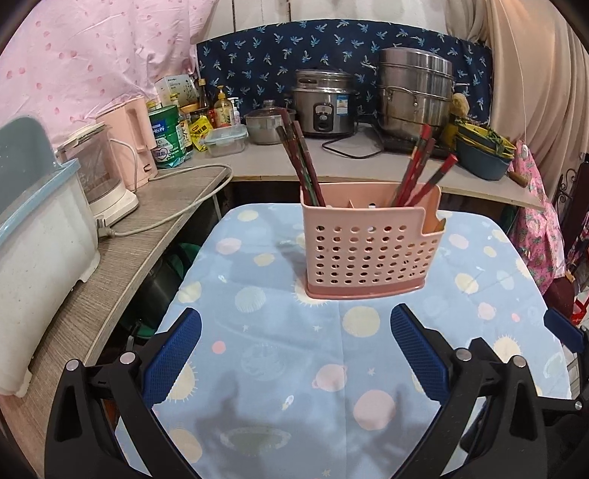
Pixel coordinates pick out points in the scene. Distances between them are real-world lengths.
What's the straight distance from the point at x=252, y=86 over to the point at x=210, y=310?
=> 106.2 cm or so.
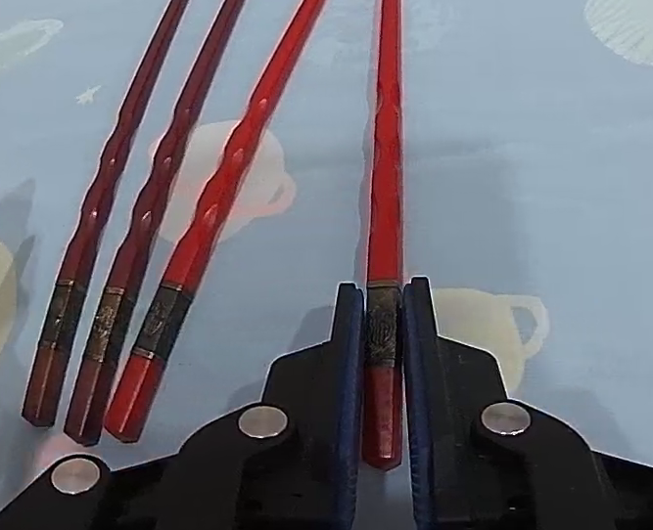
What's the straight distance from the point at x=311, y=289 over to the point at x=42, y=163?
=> 11.3 cm or so.
